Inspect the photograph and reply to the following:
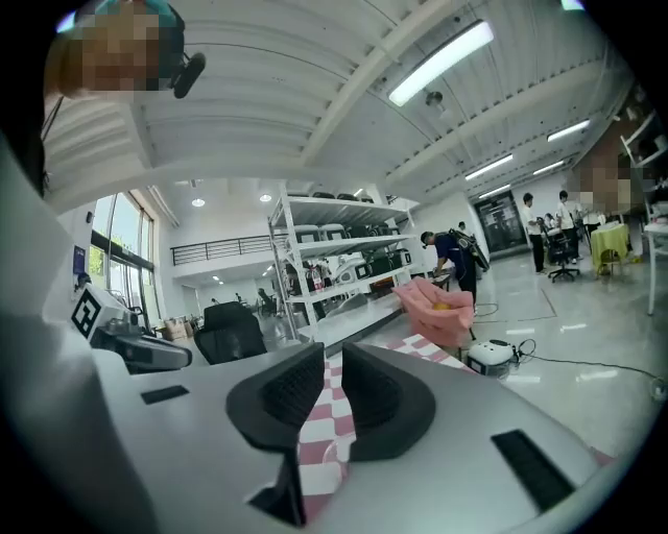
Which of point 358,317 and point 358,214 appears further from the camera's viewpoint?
point 358,214

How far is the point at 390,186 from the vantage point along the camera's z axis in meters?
3.321

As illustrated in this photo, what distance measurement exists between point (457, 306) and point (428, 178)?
3.532 metres

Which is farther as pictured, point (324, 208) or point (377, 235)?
point (377, 235)

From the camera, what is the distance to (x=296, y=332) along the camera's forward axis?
161.0cm

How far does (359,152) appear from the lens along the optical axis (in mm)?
2219

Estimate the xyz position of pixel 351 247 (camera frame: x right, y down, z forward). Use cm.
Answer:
(21.7, -22.1, 187.4)

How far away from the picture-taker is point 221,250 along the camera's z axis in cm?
634.4

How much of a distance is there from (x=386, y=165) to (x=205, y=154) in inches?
118.02

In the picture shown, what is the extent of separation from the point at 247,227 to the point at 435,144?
763.9 cm

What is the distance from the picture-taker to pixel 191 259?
5.632 meters

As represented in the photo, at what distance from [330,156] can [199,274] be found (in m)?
7.368

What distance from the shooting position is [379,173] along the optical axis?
294.5cm

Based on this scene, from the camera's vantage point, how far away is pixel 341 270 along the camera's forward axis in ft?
5.641

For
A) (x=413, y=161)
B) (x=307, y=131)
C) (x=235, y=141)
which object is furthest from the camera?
(x=413, y=161)

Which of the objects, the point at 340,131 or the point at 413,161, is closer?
the point at 340,131

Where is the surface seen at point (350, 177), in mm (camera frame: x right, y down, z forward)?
(299, -1549, 2542)

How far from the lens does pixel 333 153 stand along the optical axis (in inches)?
84.28

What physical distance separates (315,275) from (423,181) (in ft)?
13.392

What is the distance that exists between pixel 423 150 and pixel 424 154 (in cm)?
8.3

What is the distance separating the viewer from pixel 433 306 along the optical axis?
1.646m

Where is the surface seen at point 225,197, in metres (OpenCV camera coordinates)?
(-4.312, -2.761, 5.342)

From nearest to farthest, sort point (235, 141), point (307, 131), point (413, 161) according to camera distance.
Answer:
point (235, 141) < point (307, 131) < point (413, 161)
